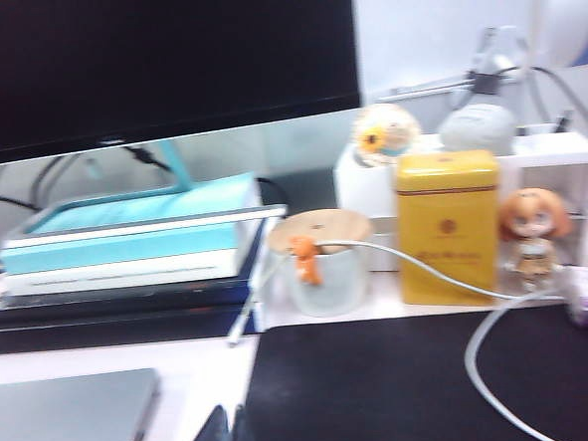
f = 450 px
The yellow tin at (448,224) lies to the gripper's right.
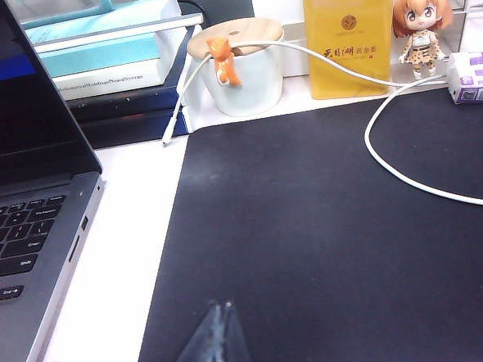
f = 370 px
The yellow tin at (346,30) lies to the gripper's right.
